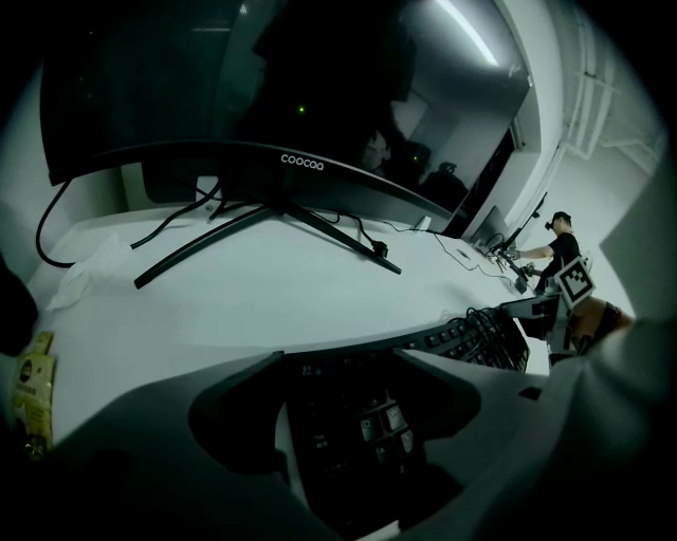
In the comparison between point (480, 241) and point (294, 332), the closer to the camera is point (294, 332).
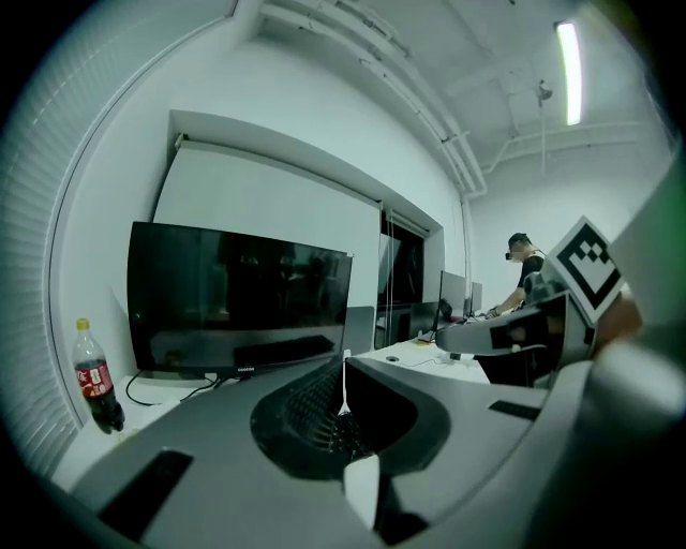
In the comparison between point (274, 199) and point (388, 228), the closer to the camera is point (274, 199).
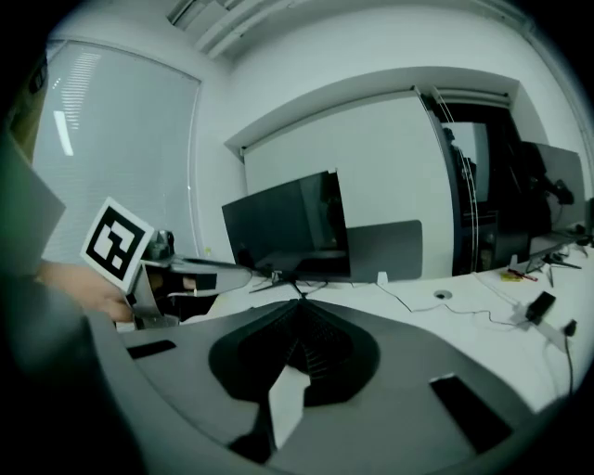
In the comparison between point (290, 130) and point (277, 103), the closer to the camera is point (277, 103).
